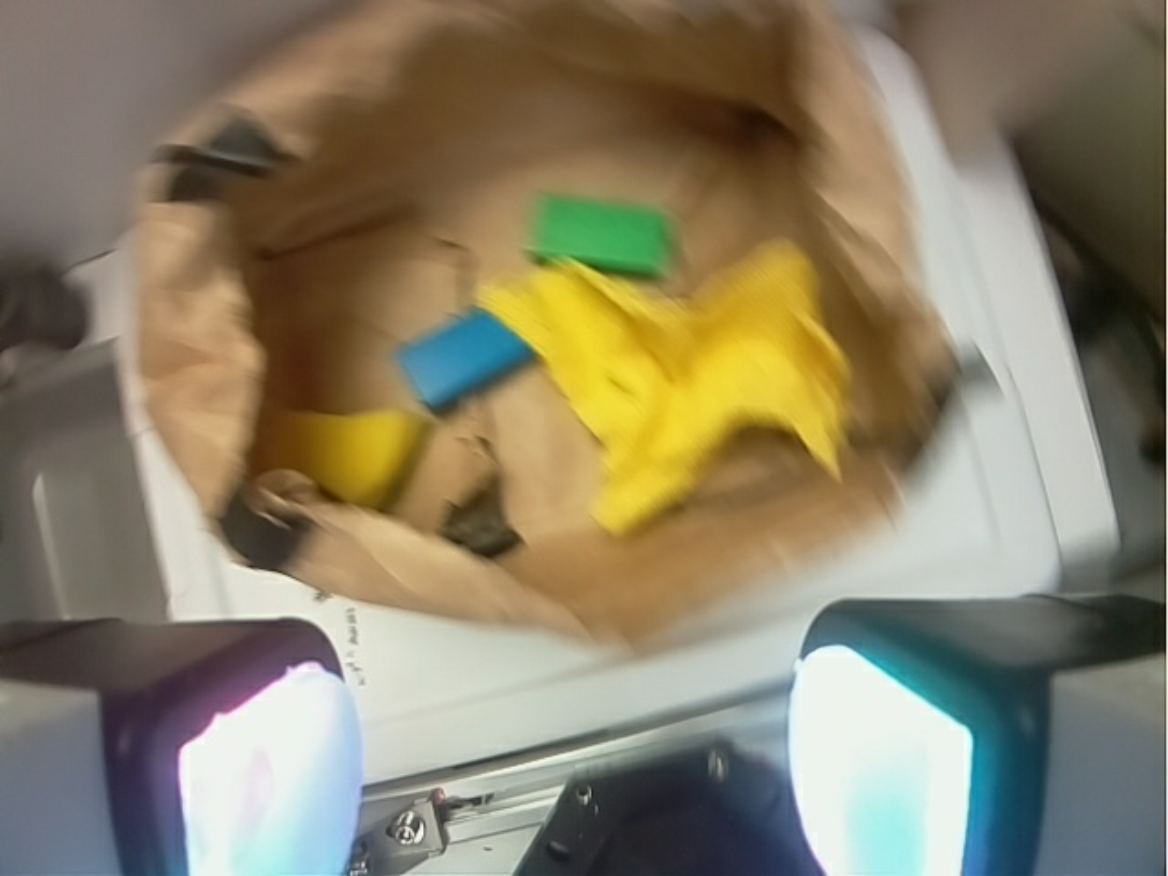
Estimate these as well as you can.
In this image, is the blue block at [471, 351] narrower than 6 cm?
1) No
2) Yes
2
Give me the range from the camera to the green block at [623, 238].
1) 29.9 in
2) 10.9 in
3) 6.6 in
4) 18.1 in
2
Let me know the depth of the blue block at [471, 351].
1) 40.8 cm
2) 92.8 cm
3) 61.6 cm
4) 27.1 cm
4
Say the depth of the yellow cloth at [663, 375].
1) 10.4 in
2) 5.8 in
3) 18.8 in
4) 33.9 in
1
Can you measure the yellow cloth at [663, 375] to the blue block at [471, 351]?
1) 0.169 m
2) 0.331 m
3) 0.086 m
3
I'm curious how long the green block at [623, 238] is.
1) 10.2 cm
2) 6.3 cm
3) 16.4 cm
2
